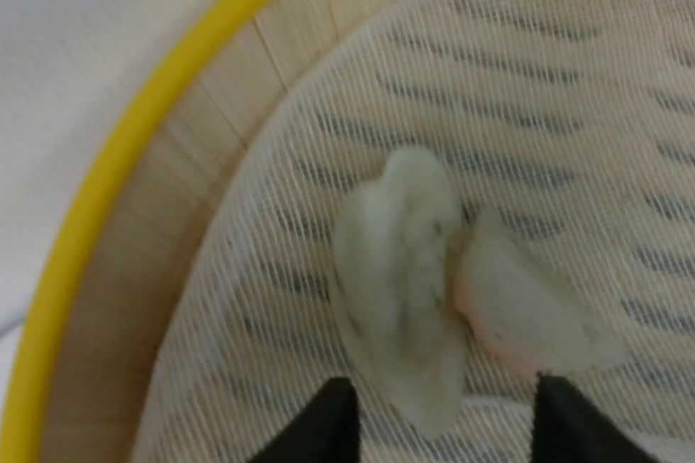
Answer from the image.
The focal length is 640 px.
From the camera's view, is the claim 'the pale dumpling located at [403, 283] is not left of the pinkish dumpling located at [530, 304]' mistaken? Yes.
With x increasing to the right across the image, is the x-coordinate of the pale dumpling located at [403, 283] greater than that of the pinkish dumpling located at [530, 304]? No.
